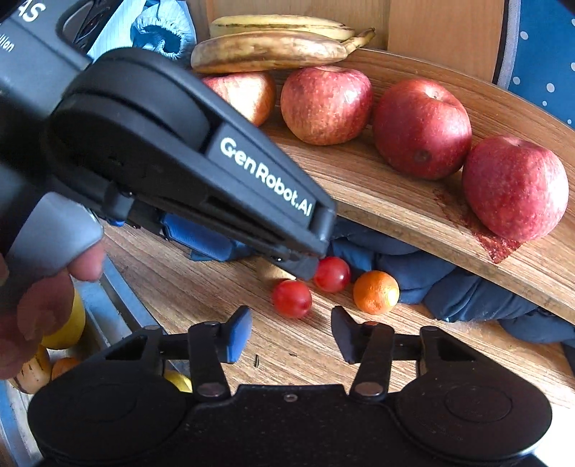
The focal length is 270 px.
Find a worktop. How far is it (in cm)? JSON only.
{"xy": [180, 287], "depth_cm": 19.4}
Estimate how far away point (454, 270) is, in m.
0.151
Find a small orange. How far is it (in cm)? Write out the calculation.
Location: (376, 292)
Opposite edges: (376, 270), (376, 315)
Apparent size = 315 - 270 = 45 px
Physical size ≈ 2.9 cm
Distance = focal length × physical size / apparent size = 270 × 2.9 / 45 = 17.4 cm
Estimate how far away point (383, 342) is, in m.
0.081
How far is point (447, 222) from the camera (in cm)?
13.5
